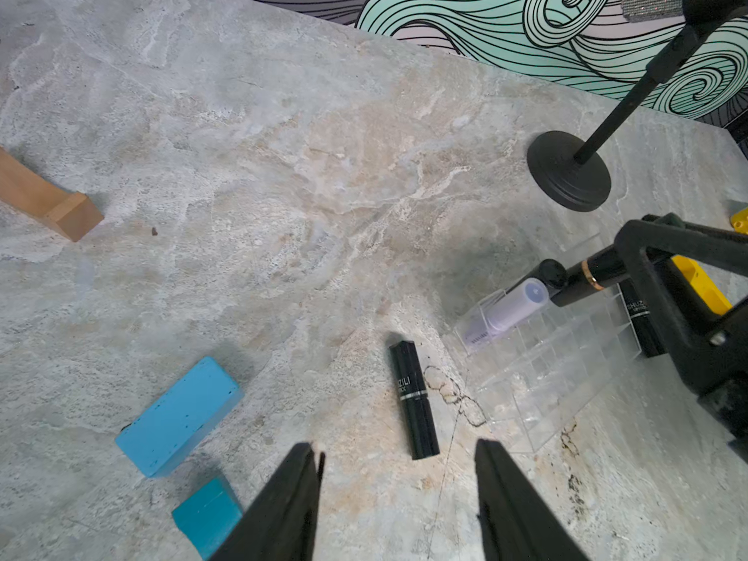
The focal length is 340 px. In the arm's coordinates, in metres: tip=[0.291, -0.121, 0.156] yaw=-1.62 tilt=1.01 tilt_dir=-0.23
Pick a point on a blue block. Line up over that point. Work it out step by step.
Blue block: at (159, 440)
Going straight down, the gripper lands at: (334, 466)
Offset right in the image ~ -0.098 m
Offset up in the image ~ 0.011 m
Image right, in the arm's axes = (cos(yaw), sin(yaw)) = (cos(-1.62), sin(-1.62)) = (-0.049, -0.999)
Image up, in the arm's axes = (-sin(yaw), cos(yaw)) = (0.999, -0.049)
Move = offset right * image right + offset up * image up = -0.098 * (-0.049, -0.999) + 0.011 * (0.999, -0.049) = (0.016, 0.097) m
New position = tip + move = (0.291, -0.121) + (0.016, 0.097) = (0.307, -0.024) m
Distance to move = sqrt(0.016**2 + 0.097**2) = 0.098 m
Lined up before the move (within 0.02 m)? 0.098 >= 0.02, so no
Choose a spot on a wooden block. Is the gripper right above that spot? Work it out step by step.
Wooden block: at (60, 209)
Going straight down, the gripper lands at: (334, 466)
Offset right in the image ~ -0.194 m
Offset up in the image ~ 0.138 m
Image right, in the arm's axes = (cos(yaw), sin(yaw)) = (cos(-1.62), sin(-1.62)) = (-0.049, -0.999)
Image up, in the arm's axes = (-sin(yaw), cos(yaw)) = (0.999, -0.049)
Move = offset right * image right + offset up * image up = -0.194 * (-0.049, -0.999) + 0.138 * (0.999, -0.049) = (0.147, 0.187) m
New position = tip + move = (0.291, -0.121) + (0.147, 0.187) = (0.438, 0.066) m
Distance to move = sqrt(0.147**2 + 0.187**2) = 0.238 m
Lined up (within 0.02 m)? 0.238 >= 0.02, so no
